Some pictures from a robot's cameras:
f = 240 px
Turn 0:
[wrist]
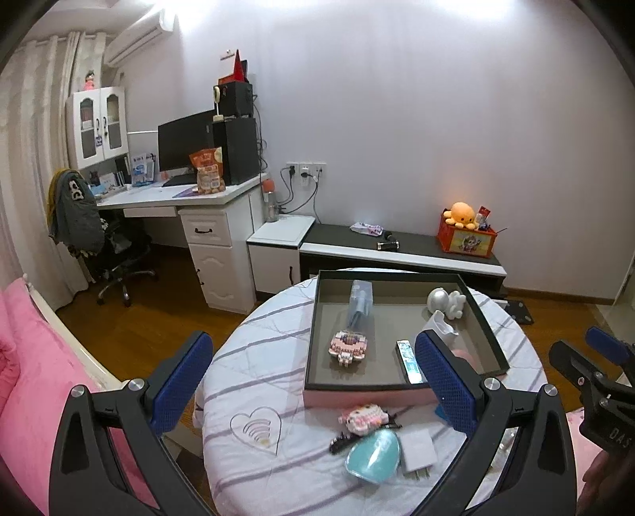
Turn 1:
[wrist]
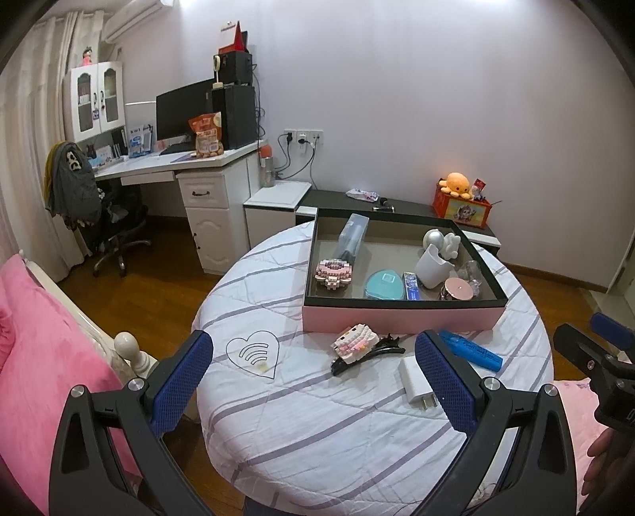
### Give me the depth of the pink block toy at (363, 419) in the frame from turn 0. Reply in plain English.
Estimated at 8.7 inches.

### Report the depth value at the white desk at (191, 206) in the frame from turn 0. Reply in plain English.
43.9 inches, roughly.

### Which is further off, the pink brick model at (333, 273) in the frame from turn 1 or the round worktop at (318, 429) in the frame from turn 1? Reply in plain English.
Farther: the pink brick model

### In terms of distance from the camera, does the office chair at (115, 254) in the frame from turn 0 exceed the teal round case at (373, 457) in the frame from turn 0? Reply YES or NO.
YES

